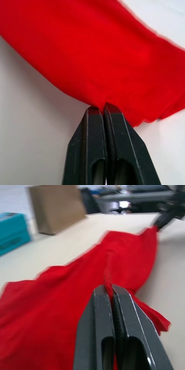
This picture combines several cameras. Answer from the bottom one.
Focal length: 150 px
Question: checking depth order, the surface at 68,231 or the surface at 118,331 nearer the camera?
Answer: the surface at 118,331

Question: Need depth of the surface at 17,223 from the camera.
Answer: approximately 17.2 inches

Question: quick q: the surface at 180,205 under 9 inches from the cam? Reply YES or NO.
Answer: NO

